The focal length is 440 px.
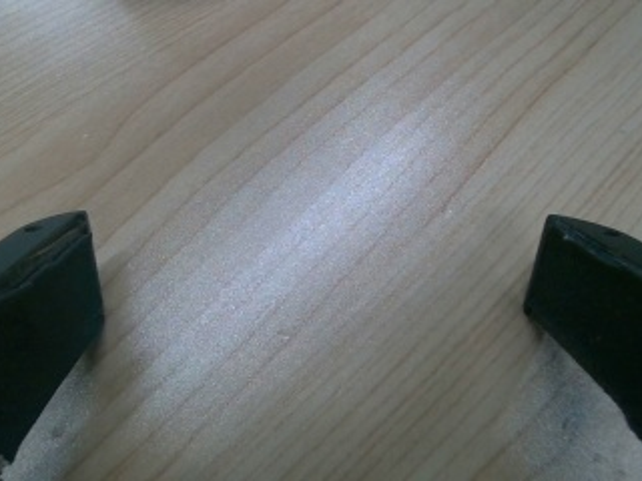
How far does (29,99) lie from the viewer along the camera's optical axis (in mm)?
112

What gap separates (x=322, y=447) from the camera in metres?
0.088

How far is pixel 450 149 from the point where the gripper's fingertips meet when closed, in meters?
0.043

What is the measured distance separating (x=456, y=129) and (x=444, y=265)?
4.0 cm

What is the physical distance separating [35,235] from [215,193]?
0.148ft

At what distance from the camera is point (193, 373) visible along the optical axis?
0.296 ft

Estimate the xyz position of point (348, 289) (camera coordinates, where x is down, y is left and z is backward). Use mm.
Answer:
(11, -6, -101)

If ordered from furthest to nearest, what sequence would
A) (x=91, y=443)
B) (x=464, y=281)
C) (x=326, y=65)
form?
(x=326, y=65) > (x=464, y=281) > (x=91, y=443)

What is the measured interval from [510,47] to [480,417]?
0.351 feet

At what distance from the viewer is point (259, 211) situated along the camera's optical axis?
106mm

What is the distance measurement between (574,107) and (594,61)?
0.067ft

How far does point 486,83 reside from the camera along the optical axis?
129mm

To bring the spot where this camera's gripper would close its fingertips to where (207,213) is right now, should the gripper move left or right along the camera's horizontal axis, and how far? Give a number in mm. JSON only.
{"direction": "left", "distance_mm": 28}

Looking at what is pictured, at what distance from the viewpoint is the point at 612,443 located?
0.095 meters

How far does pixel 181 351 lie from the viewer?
92mm

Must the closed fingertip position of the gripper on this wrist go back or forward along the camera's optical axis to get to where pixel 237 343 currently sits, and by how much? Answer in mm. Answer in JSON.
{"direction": "back", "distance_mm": 18}

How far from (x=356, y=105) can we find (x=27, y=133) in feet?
0.290

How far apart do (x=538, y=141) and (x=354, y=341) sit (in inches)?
2.99

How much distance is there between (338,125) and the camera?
4.65 inches

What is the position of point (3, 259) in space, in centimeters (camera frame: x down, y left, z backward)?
(0.3, 4.8, -6.1)

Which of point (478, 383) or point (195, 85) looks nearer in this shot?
point (478, 383)

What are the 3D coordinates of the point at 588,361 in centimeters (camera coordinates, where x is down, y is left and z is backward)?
(2.1, -4.6, -7.8)

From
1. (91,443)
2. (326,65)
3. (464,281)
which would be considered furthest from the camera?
(326,65)

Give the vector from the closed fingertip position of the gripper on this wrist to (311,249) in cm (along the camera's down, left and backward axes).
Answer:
(0.0, 0.3, 0.8)

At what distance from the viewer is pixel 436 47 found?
0.133 metres

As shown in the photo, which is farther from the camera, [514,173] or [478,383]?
[514,173]

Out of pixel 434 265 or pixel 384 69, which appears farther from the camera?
pixel 384 69
